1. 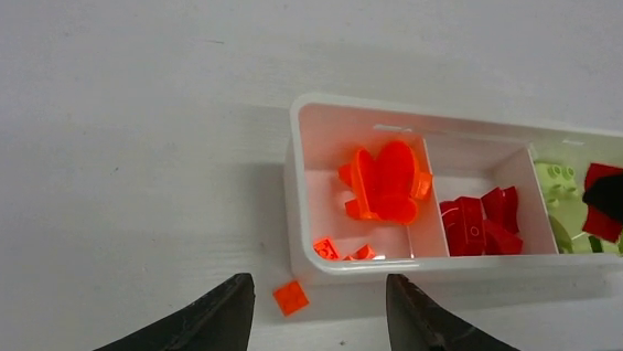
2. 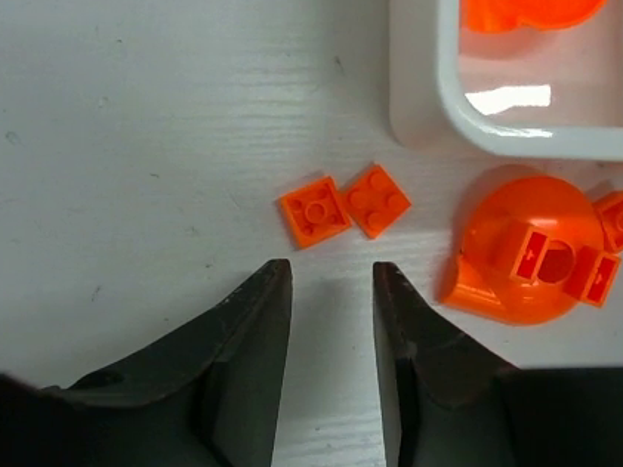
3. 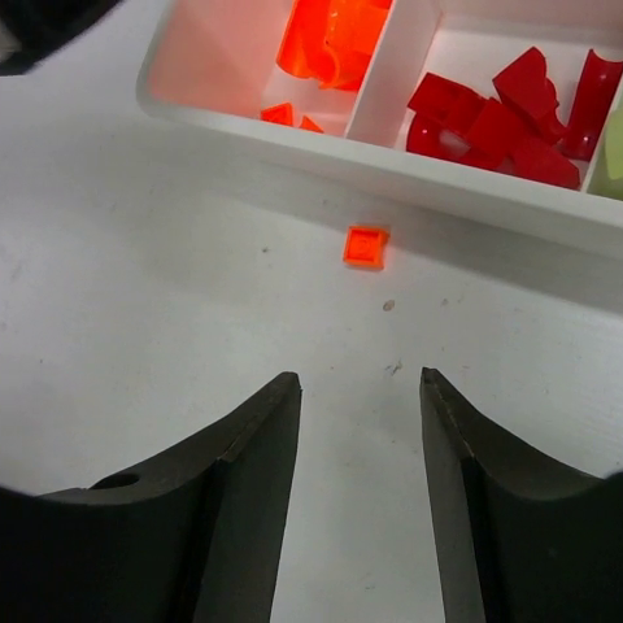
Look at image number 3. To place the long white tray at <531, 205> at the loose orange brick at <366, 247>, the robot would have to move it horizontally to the left in the image.
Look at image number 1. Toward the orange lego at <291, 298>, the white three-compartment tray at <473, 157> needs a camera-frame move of 120 mm left, 90 mm down and 50 mm back.
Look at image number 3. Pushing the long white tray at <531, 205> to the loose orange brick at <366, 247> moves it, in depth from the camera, farther
